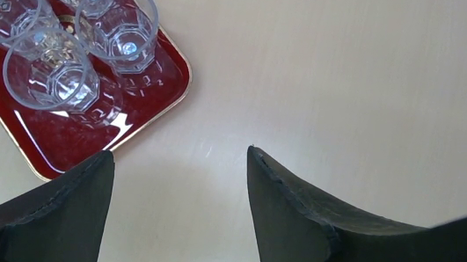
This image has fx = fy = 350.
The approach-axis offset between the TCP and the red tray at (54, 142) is 4 inches.
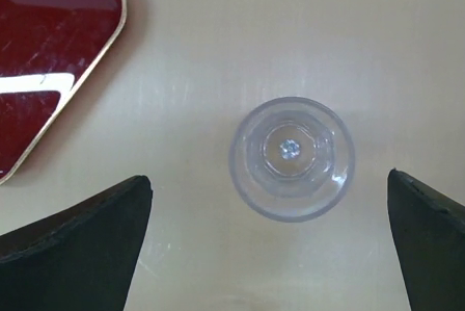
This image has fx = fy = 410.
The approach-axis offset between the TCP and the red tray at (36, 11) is 6 inches.
